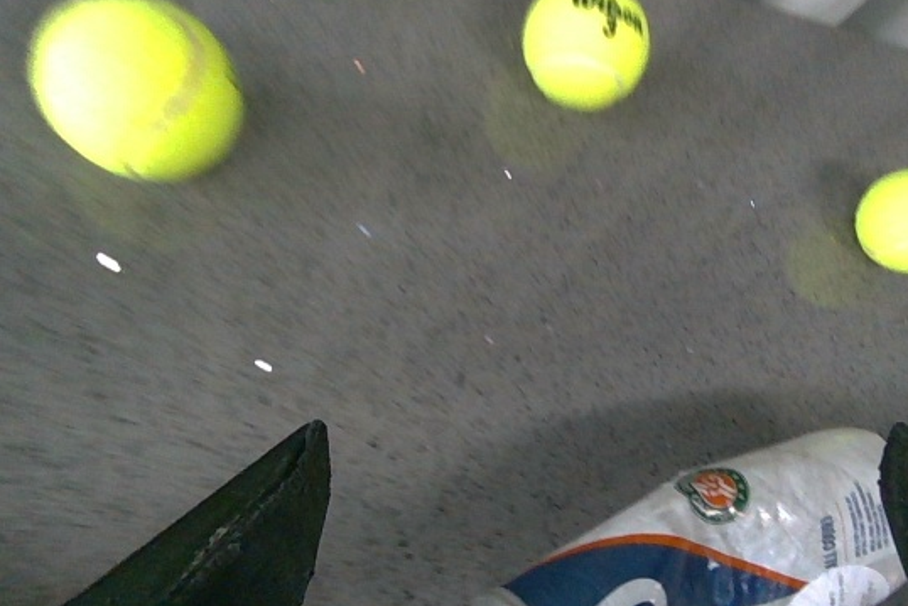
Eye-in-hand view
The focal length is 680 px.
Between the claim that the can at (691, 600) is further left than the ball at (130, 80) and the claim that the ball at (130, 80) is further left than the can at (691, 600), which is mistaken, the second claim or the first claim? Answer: the first claim
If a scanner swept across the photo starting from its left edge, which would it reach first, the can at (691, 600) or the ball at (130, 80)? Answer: the ball
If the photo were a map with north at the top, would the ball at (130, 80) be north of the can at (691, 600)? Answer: yes
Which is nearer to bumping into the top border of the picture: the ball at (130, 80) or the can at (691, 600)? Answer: the ball
